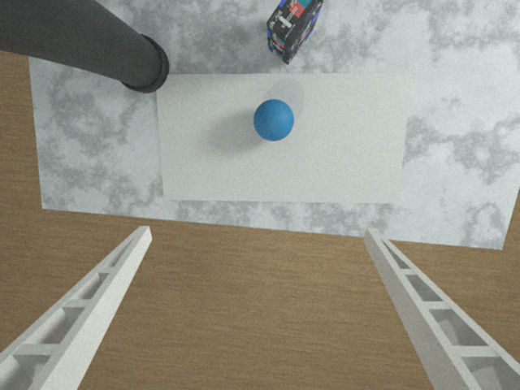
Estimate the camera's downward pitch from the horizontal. Around 78 deg.
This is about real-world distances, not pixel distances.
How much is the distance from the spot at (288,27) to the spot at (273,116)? Around 11.6 centimeters.
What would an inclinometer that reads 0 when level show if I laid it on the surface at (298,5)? Around 0 deg.
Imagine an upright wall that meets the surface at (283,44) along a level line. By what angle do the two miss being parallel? Around 0 deg.
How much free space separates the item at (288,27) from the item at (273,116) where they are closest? Around 6.2 centimeters.
